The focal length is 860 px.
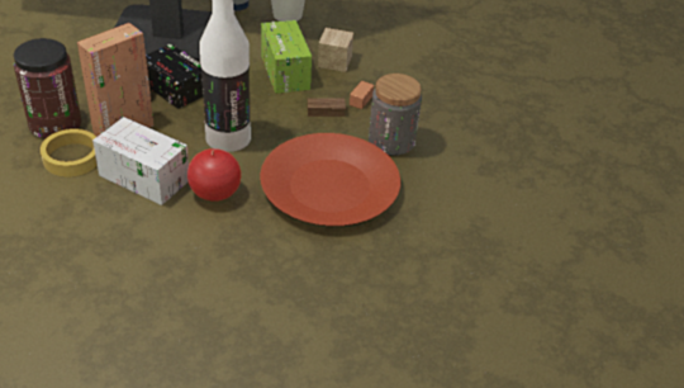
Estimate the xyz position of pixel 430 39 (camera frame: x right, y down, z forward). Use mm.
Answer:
(179, -312, 1750)

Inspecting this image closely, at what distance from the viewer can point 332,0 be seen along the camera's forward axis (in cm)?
184.3

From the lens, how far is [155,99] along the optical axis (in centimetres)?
154.5

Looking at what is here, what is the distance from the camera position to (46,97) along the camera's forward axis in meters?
1.384

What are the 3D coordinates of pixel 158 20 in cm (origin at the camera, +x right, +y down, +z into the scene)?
(-34.9, -33.0, 165.4)

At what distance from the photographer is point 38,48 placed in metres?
1.382

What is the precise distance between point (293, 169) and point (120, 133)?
27.9 centimetres

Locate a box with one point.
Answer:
(115,77)

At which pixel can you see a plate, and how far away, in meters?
(329, 179), 1.405 meters

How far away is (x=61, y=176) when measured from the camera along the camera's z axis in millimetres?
1378

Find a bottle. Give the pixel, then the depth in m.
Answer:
(226,72), 1.344 m

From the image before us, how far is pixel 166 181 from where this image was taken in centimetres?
132.9

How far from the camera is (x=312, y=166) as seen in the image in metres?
1.426

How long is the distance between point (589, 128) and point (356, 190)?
473mm

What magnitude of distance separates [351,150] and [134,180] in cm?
36.0

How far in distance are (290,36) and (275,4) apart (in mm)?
183

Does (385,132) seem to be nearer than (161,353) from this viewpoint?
No

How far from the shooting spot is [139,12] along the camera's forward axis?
1742 mm
